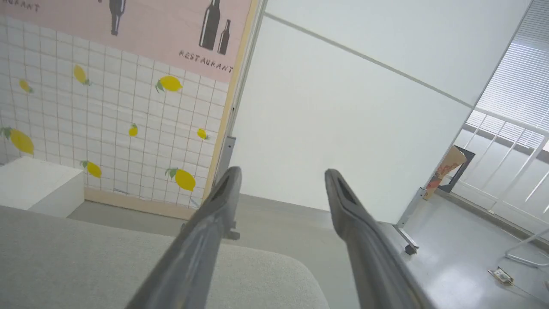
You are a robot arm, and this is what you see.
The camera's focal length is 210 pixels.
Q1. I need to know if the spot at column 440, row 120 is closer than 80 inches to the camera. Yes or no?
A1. Yes

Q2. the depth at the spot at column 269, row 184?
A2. 43.0 inches

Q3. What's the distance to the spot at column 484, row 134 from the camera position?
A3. 83.3 inches

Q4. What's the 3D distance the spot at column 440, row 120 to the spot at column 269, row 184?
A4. 35.9 inches

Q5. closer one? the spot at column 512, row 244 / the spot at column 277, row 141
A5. The spot at column 277, row 141

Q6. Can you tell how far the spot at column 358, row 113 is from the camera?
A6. 39.2 inches

